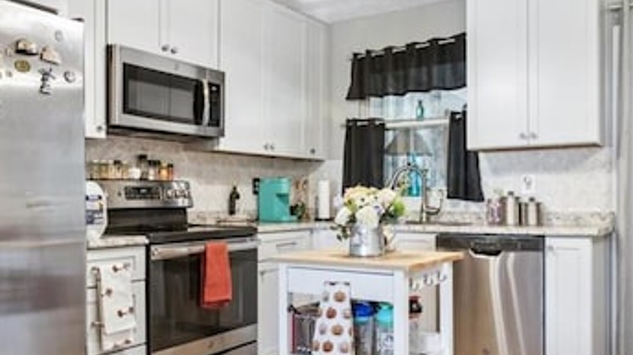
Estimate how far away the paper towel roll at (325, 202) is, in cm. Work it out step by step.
Endpoints: (323, 179), (323, 220)
Real size ~ 33.8 cm
Size in the image = 220 - 179 = 41 px
Focal length ~ 570 px
Depth = focal length * real size / size in the image = 570 * 33.8 / 41 = 469.9 cm
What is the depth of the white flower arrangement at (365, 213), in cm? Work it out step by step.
Endpoints: (335, 213), (404, 213)
Real size ~ 26.4 cm
Size in the image = 404 - 335 = 69 px
Depth = focal length * real size / size in the image = 570 * 26.4 / 69 = 218.1 cm
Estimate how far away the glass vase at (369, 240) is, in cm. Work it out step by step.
Endpoints: (349, 240), (385, 240)
Real size ~ 13.6 cm
Size in the image = 385 - 349 = 36 px
Depth = focal length * real size / size in the image = 570 * 13.6 / 36 = 215.3 cm
